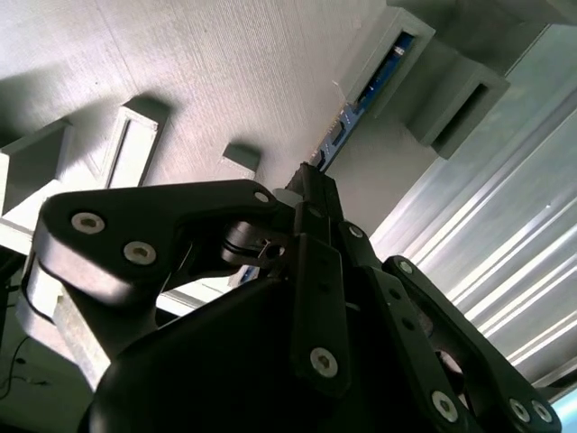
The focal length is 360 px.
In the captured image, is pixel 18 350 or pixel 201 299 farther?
pixel 18 350

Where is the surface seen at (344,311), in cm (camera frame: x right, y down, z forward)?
(1.3, 2.3, 8.2)

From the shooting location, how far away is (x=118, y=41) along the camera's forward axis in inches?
5.76

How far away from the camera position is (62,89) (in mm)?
158

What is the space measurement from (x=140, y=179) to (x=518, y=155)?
185 millimetres

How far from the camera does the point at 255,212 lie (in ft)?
0.358

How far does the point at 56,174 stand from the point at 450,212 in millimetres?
207

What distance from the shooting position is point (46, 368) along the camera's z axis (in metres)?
1.446

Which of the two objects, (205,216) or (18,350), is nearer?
(205,216)

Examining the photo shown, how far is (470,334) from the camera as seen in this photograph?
0.340 ft

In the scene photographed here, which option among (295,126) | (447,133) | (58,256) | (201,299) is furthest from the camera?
(201,299)

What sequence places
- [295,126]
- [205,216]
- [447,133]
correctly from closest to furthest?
1. [205,216]
2. [447,133]
3. [295,126]

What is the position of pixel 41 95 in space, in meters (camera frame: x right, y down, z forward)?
(-0.111, -0.054, 0.160)

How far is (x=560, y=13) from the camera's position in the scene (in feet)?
0.349

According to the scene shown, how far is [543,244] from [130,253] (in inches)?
8.65

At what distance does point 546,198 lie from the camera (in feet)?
0.610

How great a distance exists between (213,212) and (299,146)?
0.268 ft

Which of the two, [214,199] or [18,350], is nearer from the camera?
[214,199]

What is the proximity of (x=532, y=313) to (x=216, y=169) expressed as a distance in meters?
0.220

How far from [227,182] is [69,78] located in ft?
0.327

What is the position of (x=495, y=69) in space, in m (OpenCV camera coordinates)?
(0.089, -0.062, 0.150)

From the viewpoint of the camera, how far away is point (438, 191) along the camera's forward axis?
0.185 meters

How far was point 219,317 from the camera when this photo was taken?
2.87 inches
